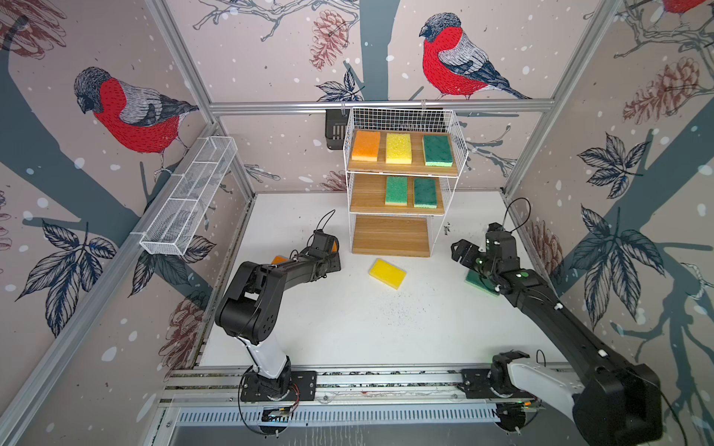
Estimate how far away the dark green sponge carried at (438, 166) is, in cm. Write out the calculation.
Actual span ≈ 7.1 cm
Edge pixels: (425, 165), (452, 167)
Span in the image = sqrt((452 - 425)^2 + (167 - 165)^2) = 27 px
Focal length ≈ 270 px
Distance = focal length * actual span / span in the image = 270 * 7.1 / 27 = 71.0 cm
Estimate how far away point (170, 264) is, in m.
0.786
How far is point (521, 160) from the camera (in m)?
1.133
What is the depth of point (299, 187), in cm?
125.7
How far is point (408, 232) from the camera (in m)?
1.083
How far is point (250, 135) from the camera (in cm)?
106.1
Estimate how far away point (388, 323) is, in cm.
85.6
